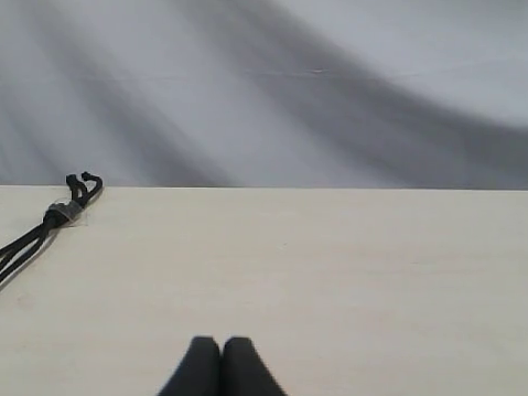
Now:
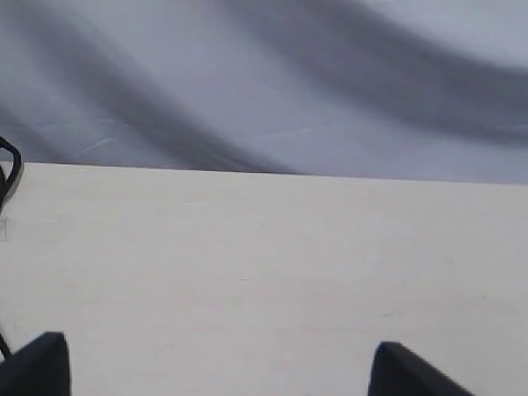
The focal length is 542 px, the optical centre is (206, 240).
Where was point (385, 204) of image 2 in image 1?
[415, 202]
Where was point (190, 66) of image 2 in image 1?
[243, 146]
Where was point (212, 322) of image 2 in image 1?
[260, 268]
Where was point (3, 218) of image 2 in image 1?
[86, 214]
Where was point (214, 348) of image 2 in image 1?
[262, 281]
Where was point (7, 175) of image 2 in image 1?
[90, 190]
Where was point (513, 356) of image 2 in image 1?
out of view
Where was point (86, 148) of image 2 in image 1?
hidden
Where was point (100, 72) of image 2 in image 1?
[167, 154]
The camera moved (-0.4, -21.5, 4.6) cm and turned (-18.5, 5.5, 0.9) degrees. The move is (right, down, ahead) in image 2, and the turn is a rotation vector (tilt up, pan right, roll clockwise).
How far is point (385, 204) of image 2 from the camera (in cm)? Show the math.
Match in image 1: (415, 202)
Lens distortion: small
Corrected for the turn = (415, 202) rotated by (18.5, -5.5, -0.9) degrees = (369, 17)
Disparity in y = 17 - 204 = -187 px
Pixels from centre = 17 - 240 = -223 px
Depth = (focal length · move down - pixels from centre · move ahead) / disparity = (542 · (-21.5) - (-223) · 4.6) / (-187) = (-11653 - (-1025.8)) / (-187) = -10627.2 / (-187) = 56.8 cm
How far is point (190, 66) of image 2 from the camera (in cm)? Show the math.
Match in image 1: (243, 146)
Lens distortion: small
Corrected for the turn = (243, 146) rotated by (18.5, -5.5, -0.9) degrees = (189, -52)
Disparity in y = -52 - 66 = -118 px
Pixels from centre = -52 - 240 = -292 px
Depth = (focal length · move down - pixels from centre · move ahead) / disparity = (542 · (-21.5) - (-292) · 4.6) / (-118) = (-11653 - (-1343.2)) / (-118) = -10309.8 / (-118) = 87.4 cm
